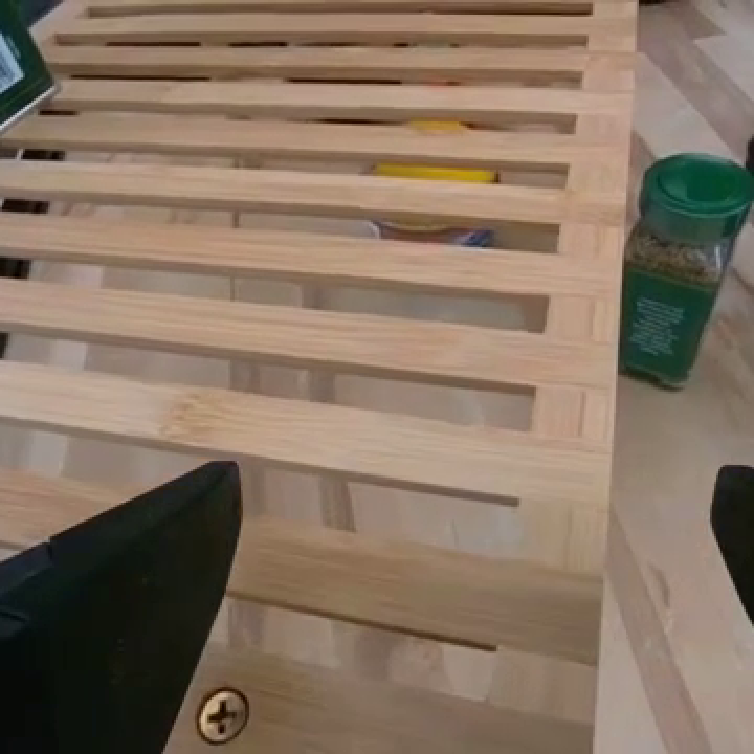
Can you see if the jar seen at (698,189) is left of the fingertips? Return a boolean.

False

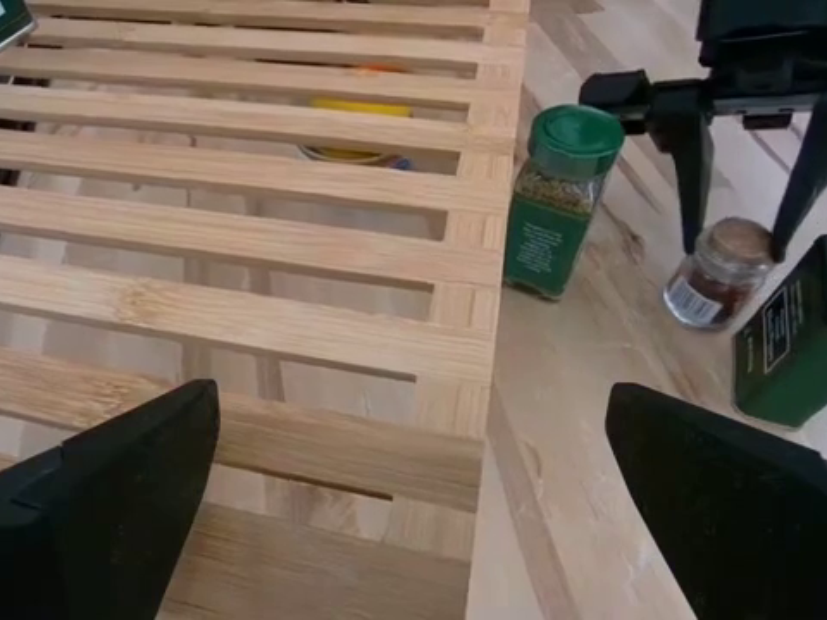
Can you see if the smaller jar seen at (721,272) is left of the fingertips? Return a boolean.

False

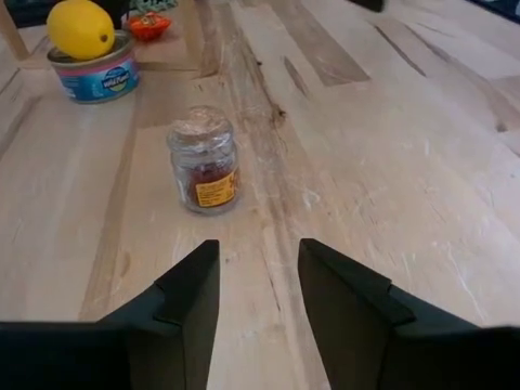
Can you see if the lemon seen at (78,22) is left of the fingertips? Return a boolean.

True

